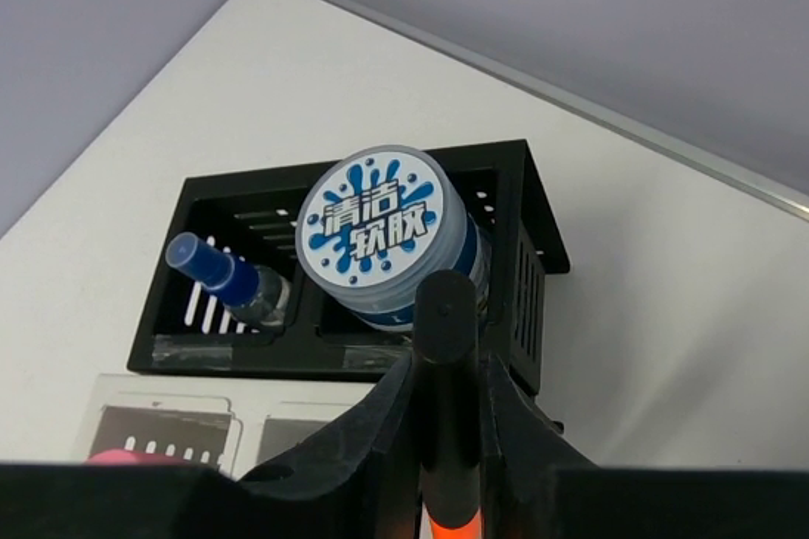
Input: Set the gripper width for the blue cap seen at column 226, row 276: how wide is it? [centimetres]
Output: Around 1.7 centimetres, I'd say.
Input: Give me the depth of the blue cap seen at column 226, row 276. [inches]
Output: Approximately 10.6 inches.
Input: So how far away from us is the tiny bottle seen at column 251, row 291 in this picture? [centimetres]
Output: It's about 28.2 centimetres away.
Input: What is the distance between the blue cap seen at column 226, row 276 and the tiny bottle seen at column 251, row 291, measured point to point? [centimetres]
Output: Best guess: 1.6 centimetres.
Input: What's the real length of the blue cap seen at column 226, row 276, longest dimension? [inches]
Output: That's around 1.7 inches.
